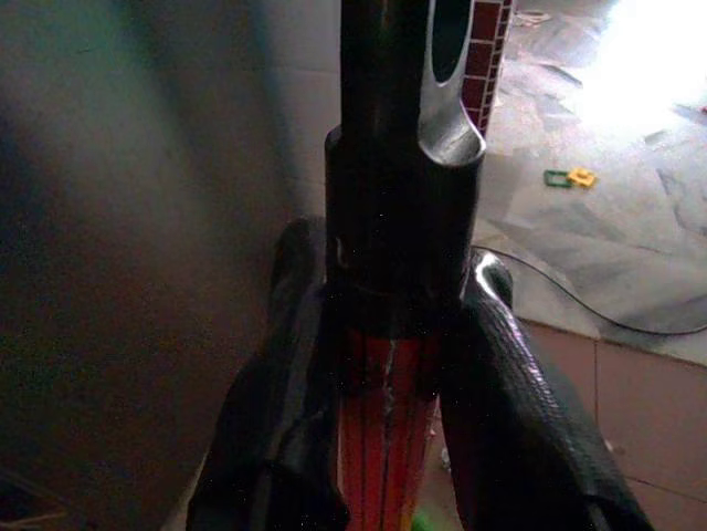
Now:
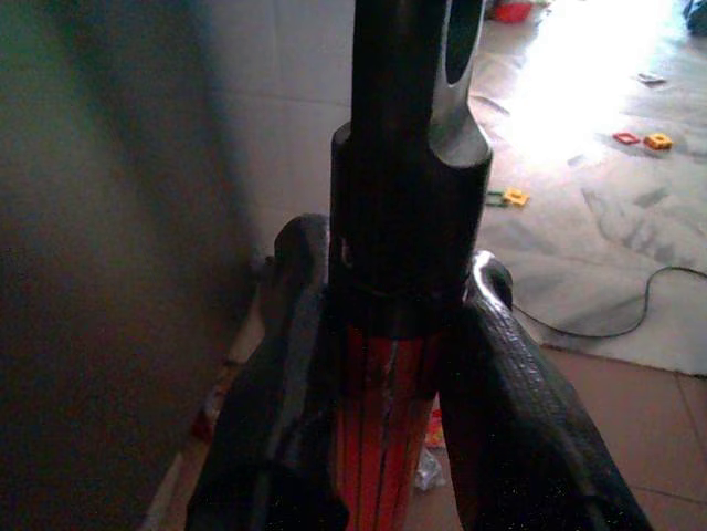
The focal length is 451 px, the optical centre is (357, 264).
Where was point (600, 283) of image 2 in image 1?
[671, 276]
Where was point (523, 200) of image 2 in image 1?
[589, 181]
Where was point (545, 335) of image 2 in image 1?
[603, 329]
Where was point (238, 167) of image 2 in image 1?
[289, 143]
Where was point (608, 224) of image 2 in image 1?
[686, 209]
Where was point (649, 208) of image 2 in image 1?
out of view
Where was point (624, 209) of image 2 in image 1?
[705, 194]
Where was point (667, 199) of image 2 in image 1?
out of view
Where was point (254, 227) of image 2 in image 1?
[304, 203]
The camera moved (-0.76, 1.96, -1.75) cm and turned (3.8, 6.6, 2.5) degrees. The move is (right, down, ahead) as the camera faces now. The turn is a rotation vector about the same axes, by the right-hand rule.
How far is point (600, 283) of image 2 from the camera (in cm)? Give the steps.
Match in image 1: (671, 276)
Lens distortion: small
Without the rotation = (671, 276) rotated by (-3.8, -6.6, -2.5) degrees = (601, 292)
Parallax in y = 292 - 283 = 9 px, too small to triangulate
Depth ≈ 112.2 cm
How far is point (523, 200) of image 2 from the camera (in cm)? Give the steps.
Match in image 1: (589, 181)
Lens distortion: small
Without the rotation = (589, 181) rotated by (-3.8, -6.6, -2.5) degrees = (522, 207)
Parallax in y = 207 - 200 = 7 px, too small to triangulate
Depth ≈ 136.8 cm
